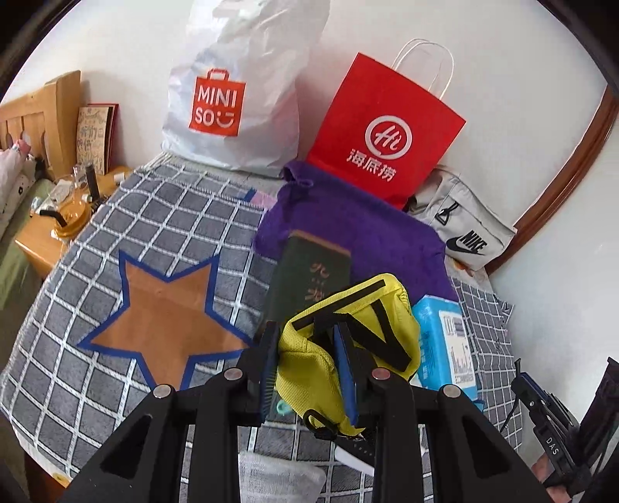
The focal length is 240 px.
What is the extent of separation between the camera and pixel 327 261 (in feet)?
0.842

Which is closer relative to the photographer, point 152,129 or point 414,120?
point 414,120

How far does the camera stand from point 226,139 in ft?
1.004

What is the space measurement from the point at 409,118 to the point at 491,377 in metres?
0.522

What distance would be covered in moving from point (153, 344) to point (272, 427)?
0.462ft

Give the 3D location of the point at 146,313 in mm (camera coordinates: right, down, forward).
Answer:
(-165, 46, 203)

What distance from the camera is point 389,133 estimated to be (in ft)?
1.139

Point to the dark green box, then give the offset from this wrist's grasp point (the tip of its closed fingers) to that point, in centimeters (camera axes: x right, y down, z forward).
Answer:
[313,271], offset (0.8, -3.2, 11.0)

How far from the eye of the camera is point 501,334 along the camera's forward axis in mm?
442

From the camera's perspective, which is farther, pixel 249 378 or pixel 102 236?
pixel 102 236

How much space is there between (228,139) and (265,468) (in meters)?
0.415

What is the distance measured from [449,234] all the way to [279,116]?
432 millimetres

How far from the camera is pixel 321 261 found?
253 millimetres

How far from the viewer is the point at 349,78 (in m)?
0.286

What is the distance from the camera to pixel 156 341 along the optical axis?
19.4 cm

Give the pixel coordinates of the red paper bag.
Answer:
(381, 131)

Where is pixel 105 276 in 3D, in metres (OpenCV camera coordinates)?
(-0.227, 0.008, 0.198)

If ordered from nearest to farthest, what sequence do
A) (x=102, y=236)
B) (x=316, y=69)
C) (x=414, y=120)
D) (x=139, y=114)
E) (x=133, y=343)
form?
(x=133, y=343), (x=102, y=236), (x=414, y=120), (x=316, y=69), (x=139, y=114)

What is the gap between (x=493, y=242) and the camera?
47.4 centimetres

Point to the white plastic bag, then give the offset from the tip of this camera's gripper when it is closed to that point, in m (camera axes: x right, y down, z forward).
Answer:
(236,105), offset (-0.094, -0.258, 0.128)
